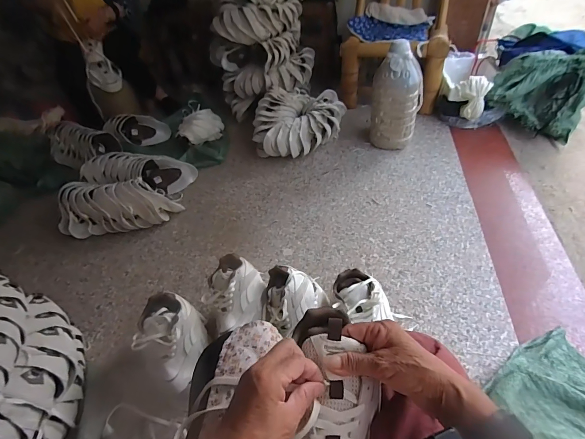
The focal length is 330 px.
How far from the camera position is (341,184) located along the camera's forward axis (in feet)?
4.387

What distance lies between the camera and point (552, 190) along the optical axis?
125.7 centimetres

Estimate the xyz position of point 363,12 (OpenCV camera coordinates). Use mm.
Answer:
(377, -1091, 1737)

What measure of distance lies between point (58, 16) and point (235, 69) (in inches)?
33.14

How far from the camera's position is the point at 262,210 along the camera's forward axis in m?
1.269

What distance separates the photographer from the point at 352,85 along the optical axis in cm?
172.9

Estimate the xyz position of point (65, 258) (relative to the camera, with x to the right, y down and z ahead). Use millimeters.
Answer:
(-815, 140, 1181)

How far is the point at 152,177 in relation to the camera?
1356 millimetres

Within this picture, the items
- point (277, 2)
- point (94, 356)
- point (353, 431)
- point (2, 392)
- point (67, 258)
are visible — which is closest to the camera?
point (353, 431)

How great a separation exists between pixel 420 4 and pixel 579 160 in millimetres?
1108

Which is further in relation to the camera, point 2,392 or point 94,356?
point 94,356

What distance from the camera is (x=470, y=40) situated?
2.019 metres

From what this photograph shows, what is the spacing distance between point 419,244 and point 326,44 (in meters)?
1.390

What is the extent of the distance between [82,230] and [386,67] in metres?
1.324

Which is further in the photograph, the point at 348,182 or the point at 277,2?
the point at 277,2

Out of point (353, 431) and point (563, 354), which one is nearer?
point (353, 431)

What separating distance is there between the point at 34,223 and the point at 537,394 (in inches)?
68.70

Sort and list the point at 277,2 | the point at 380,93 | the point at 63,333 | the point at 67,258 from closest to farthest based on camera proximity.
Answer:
the point at 63,333 → the point at 67,258 → the point at 380,93 → the point at 277,2

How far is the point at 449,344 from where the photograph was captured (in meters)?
0.848

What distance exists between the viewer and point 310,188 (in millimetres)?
1334

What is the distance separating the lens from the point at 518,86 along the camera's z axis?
145.4cm

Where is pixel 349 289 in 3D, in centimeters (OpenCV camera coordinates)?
(14.1, 17.2, 81.5)

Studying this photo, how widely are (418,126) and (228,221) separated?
1026mm
